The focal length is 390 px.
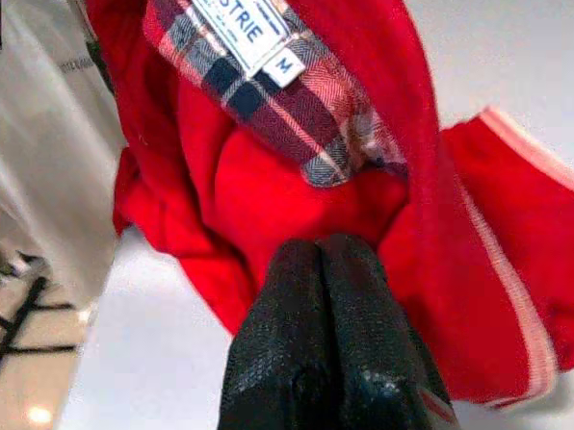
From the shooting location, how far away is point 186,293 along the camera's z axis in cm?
23.0

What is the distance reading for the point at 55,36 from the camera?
63.8 centimetres

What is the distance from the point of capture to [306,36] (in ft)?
0.34

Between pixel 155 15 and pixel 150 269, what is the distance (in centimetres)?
16.5

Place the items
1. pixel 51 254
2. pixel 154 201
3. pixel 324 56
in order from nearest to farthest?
pixel 324 56 < pixel 154 201 < pixel 51 254

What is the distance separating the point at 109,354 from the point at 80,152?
0.61m

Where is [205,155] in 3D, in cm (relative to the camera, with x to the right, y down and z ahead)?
(-3.3, -2.4, 15.4)

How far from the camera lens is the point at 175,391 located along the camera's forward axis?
187 mm

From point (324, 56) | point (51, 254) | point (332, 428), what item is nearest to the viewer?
point (332, 428)

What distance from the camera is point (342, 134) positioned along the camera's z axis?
0.12 meters

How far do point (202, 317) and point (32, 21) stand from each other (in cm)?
64.6

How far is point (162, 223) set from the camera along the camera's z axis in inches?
8.79

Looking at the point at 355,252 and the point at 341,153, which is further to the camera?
the point at 341,153

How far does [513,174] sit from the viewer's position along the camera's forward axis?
0.25 m

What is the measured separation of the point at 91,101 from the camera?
2.256 feet

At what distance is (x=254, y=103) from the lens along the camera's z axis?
11.9cm

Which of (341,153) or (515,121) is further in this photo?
(515,121)

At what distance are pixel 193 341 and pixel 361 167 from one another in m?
0.14

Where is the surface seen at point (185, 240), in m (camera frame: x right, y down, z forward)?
(-0.056, 0.014, 0.213)

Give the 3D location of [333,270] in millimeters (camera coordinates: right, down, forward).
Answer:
(9, 11, 75)

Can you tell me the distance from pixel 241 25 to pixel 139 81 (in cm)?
8.6

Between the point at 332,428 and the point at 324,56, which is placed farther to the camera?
the point at 324,56

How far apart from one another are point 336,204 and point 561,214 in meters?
0.16
